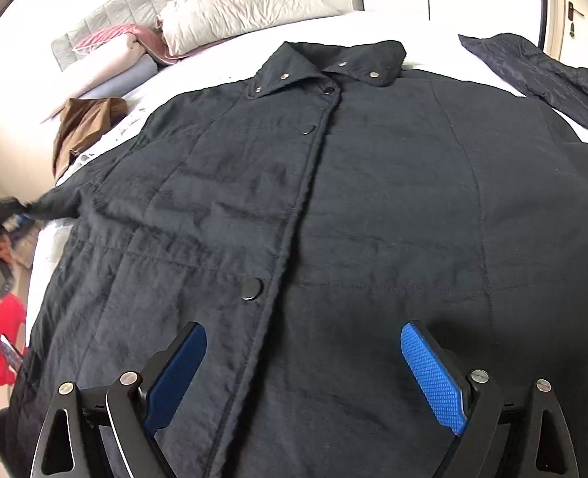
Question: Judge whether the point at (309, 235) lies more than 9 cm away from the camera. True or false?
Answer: true

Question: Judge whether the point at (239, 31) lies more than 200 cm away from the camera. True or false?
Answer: false

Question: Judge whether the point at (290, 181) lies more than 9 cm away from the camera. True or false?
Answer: true

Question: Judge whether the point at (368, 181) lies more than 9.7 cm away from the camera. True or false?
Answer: true

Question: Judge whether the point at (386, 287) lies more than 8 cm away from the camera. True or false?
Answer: true

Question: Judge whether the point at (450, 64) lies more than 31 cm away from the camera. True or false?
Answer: true

